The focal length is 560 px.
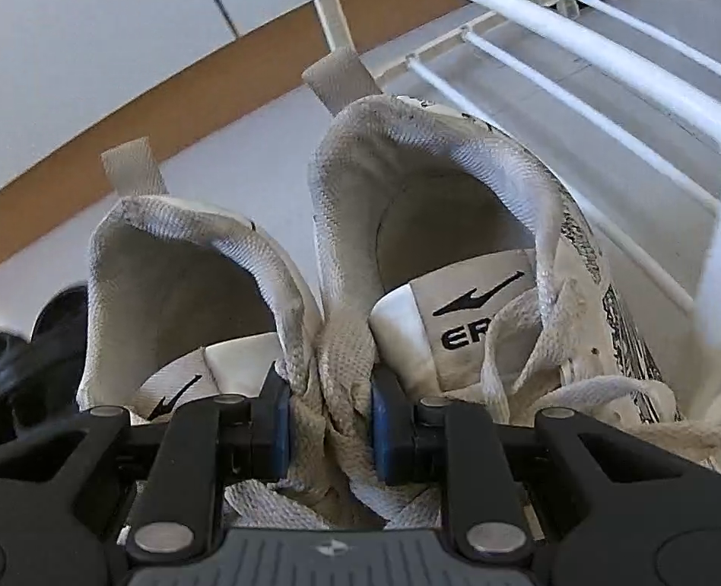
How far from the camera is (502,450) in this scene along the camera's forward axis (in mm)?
81

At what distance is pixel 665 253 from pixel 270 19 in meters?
0.444

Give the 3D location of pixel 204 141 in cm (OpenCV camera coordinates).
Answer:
(-17.7, -17.0, 61.1)

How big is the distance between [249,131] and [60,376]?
351 mm

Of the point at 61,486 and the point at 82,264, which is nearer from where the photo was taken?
the point at 61,486

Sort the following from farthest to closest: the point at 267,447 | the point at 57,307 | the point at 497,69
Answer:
the point at 497,69 > the point at 57,307 > the point at 267,447

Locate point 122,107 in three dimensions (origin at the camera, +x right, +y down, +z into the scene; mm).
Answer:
(-259, -198, 553)

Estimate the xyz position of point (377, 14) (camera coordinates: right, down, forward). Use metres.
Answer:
(0.022, -0.308, 0.576)

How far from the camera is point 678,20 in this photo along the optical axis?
1.479ft

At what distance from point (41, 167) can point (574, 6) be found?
61.2 cm

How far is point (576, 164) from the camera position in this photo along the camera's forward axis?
39.2 cm

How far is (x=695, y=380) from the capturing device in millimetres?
160

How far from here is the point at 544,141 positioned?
417mm

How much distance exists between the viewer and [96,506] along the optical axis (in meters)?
0.071

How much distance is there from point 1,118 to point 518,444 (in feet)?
2.029

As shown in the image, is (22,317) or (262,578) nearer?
(262,578)

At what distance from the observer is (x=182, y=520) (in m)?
0.063

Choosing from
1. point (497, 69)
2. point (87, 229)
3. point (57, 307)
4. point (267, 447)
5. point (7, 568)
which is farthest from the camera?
point (87, 229)

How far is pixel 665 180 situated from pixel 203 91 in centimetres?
47.1

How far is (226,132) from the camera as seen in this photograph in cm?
60.6

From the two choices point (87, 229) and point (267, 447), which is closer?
point (267, 447)

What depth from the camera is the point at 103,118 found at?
547mm

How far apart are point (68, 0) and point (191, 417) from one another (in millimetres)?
535
